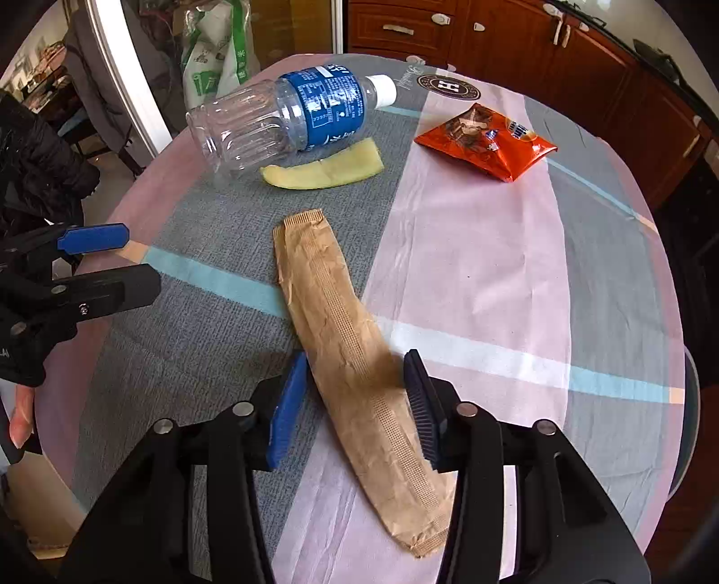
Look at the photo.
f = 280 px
[request] Guess how far the spot at pixel (x=357, y=158) is from the lens. Report lengths in centimeters.
[reply] 17.7 cm
[request] Order the spot at pixel (x=359, y=376) and the spot at pixel (x=530, y=151) by distance to the camera: which is closest?
[reply] The spot at pixel (x=359, y=376)
[request] What is the true 3D distance from the spot at pixel (x=359, y=376) to the spot at pixel (x=323, y=96) (centimeters)?
[reply] 16.7 cm
[request] Which one's nearer, the spot at pixel (x=222, y=215) or the spot at pixel (x=265, y=103)?
[reply] The spot at pixel (x=265, y=103)
[request] What is the distance between the camera and the spot at pixel (x=323, y=96) (centimeters)?
[reply] 14.7 cm
